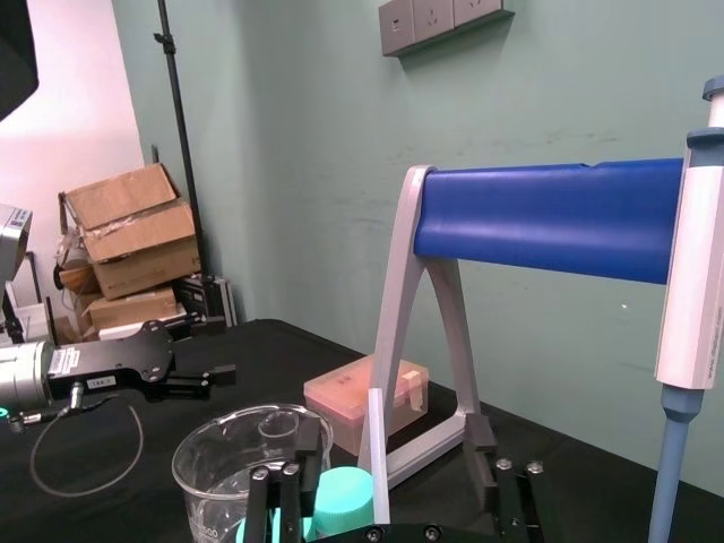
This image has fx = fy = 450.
The scene depth at the point at (320,517) is 0.20 meters.
The scene depth at the point at (109,57) is 2.15 meters.
The scene depth at the point at (200,167) is 1.72 meters.
The scene depth at the point at (239,26) is 1.27 meters.
The scene depth at the point at (22,189) is 2.04 meters.
The scene depth at the point at (330,317) is 1.25 meters.
The segment joining the point at (200,167) and the point at (22,189) has a length of 1.00 meters.
